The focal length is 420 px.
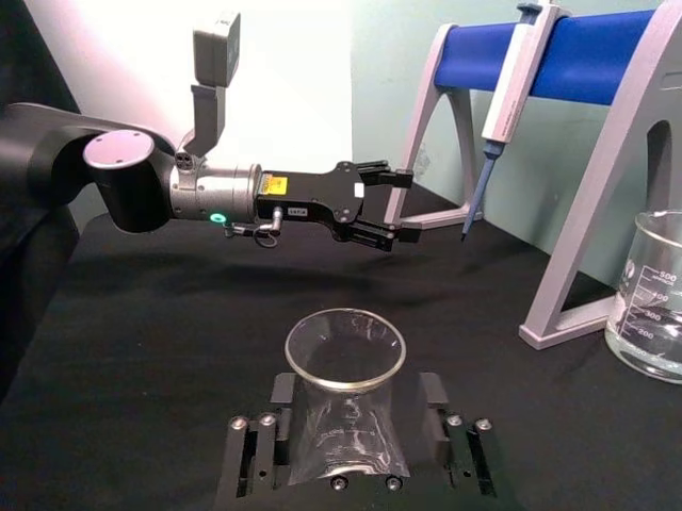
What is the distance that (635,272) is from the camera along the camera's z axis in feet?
1.08

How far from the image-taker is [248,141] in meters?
1.06

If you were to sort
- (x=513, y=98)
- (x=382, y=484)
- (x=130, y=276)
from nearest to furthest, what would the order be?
(x=382, y=484)
(x=513, y=98)
(x=130, y=276)

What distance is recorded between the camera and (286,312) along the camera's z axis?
43.7 centimetres

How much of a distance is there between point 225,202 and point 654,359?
0.38 meters

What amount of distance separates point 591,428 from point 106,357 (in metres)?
0.40

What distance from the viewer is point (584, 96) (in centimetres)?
34.3

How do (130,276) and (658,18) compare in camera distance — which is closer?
(658,18)

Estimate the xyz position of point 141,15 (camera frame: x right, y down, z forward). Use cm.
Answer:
(-41.5, -50.7, 87.5)

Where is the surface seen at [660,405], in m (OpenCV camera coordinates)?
(0.241, 0.112, 0.311)

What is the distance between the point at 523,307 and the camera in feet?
1.42

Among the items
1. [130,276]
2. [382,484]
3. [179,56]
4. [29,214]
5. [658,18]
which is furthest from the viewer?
[179,56]

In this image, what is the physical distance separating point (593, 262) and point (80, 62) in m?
1.02

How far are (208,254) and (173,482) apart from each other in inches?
13.40

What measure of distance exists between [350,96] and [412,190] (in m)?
0.42

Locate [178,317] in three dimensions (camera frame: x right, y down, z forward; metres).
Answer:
(-0.165, 0.064, 0.432)

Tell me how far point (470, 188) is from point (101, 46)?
0.82 meters

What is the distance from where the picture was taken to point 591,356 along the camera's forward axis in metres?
0.36

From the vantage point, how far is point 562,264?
351 mm

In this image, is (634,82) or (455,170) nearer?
(634,82)

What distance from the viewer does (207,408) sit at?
0.32m

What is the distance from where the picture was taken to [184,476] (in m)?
0.27

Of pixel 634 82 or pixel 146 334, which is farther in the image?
pixel 146 334
